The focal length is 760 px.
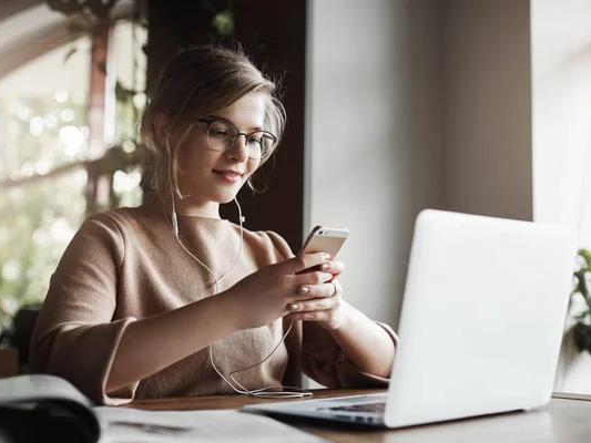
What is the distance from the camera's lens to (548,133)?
8.03 feet

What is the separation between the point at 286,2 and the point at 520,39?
0.79 m

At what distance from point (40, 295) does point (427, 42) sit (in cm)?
194

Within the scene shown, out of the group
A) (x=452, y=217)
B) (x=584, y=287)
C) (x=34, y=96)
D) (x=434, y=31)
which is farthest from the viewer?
(x=34, y=96)

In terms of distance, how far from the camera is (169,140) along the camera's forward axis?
1465mm

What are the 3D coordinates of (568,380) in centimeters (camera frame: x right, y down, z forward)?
(88, 51, 244)

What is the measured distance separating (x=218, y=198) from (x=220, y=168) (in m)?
0.07

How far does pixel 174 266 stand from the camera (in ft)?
4.63

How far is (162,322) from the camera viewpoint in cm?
109

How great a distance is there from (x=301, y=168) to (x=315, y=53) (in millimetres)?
386

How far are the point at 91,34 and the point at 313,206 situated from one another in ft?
4.63

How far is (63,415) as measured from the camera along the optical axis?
0.59 metres

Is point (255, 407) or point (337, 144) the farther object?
point (337, 144)

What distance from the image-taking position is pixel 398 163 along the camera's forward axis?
2.66 metres

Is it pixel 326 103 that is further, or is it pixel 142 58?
pixel 142 58

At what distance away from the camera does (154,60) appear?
2.99m

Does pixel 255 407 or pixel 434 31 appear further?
pixel 434 31

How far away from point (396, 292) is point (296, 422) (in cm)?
183

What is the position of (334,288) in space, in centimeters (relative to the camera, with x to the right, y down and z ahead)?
(6, 10, 115)

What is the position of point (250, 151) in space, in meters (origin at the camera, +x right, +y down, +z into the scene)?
(-0.09, -0.13, 1.42)

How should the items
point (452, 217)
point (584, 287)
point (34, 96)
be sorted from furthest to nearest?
point (34, 96)
point (584, 287)
point (452, 217)

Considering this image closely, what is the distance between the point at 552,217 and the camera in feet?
7.95

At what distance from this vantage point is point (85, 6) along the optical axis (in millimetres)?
3135
